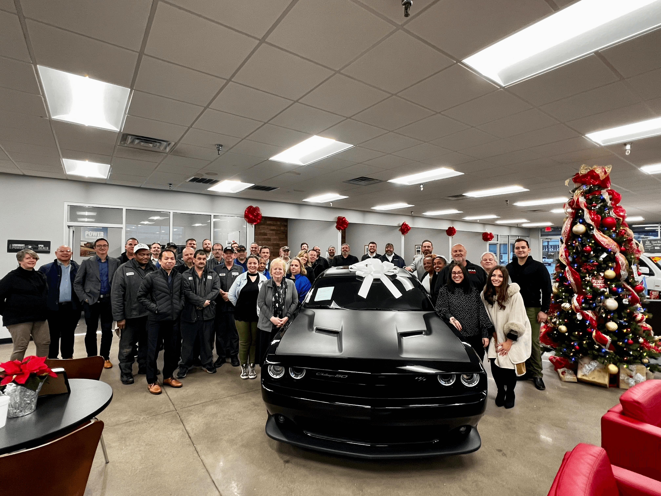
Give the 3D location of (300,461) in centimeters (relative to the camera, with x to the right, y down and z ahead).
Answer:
(-20, 142, 215)

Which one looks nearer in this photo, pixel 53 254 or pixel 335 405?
pixel 335 405

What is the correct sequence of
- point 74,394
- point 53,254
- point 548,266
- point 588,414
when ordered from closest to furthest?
1. point 74,394
2. point 588,414
3. point 53,254
4. point 548,266

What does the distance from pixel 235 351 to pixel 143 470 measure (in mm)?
2193

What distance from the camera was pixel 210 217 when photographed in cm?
810

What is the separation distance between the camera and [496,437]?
8.02ft

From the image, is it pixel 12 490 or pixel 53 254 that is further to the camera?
pixel 53 254

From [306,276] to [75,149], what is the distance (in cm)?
361

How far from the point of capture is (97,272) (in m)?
4.02

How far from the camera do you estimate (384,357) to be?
200 cm

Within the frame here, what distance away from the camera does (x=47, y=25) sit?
6.62 feet

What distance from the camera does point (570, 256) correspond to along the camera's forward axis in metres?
3.78

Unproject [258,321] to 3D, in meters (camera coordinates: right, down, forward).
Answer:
(-0.75, 0.76, 3.37)

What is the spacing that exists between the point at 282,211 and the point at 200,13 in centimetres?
738

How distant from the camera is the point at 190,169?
18.4ft

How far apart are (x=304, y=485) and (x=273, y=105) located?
3.10m

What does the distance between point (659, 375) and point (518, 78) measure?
388cm

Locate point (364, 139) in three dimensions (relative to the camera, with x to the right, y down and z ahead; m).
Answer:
(0.44, -1.39, 4.15)

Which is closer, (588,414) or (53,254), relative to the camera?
(588,414)

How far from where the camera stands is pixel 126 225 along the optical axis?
23.0ft

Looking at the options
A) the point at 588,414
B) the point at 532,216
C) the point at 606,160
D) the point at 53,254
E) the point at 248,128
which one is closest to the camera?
the point at 588,414

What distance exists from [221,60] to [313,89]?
801 millimetres

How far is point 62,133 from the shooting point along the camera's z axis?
3.81 metres
